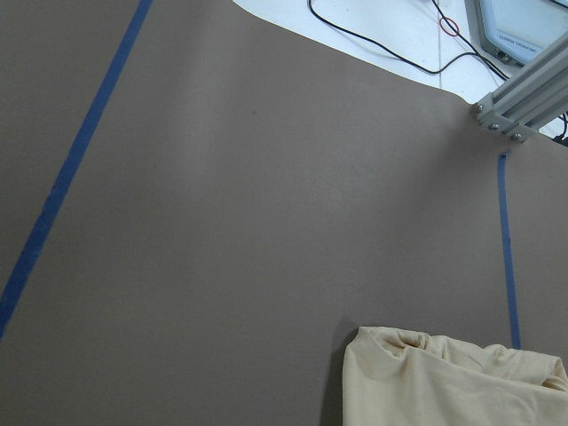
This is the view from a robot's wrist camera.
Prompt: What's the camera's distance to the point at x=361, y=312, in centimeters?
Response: Around 32.9 centimeters.

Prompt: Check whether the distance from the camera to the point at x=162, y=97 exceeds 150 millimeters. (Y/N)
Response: Y

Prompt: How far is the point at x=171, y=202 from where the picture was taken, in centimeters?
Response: 31.1 centimeters from the camera.

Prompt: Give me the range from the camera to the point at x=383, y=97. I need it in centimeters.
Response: Estimated at 43.3 centimeters.

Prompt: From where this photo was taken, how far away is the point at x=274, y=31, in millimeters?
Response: I'd estimate 415 millimeters.

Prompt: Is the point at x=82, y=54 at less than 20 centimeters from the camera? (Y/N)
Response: N

